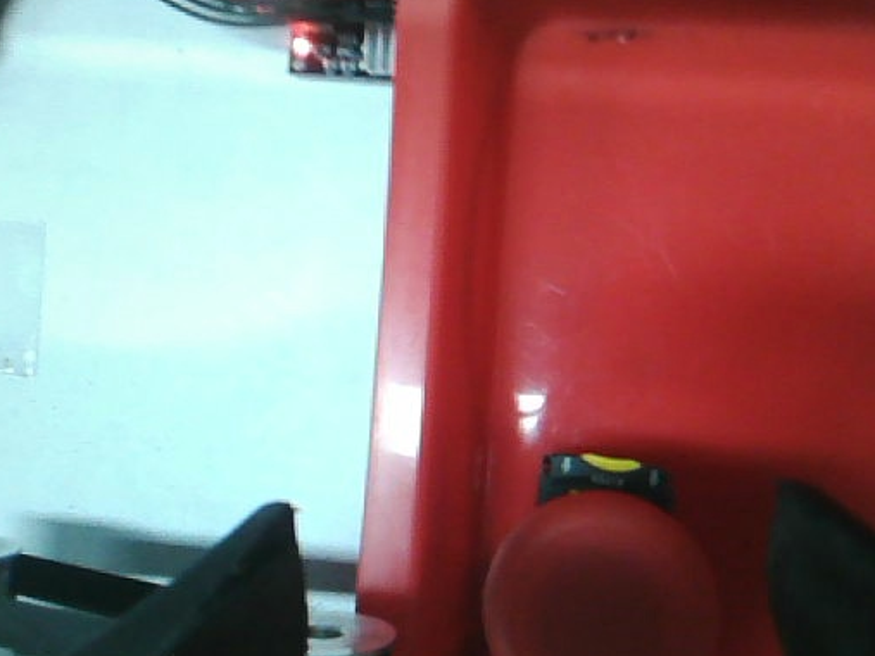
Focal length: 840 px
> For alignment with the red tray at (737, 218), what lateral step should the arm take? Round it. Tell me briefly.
About 5 cm right, I think.
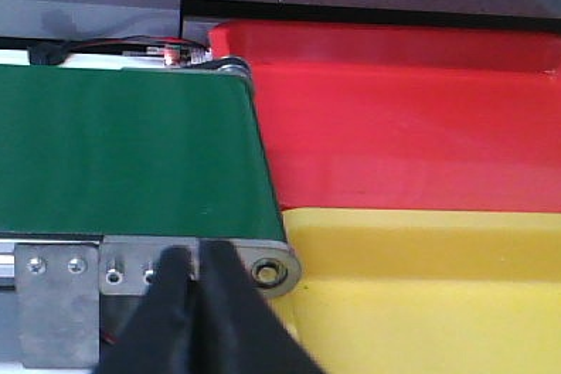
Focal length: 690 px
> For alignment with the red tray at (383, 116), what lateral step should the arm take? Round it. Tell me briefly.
About 14 cm right, I think.
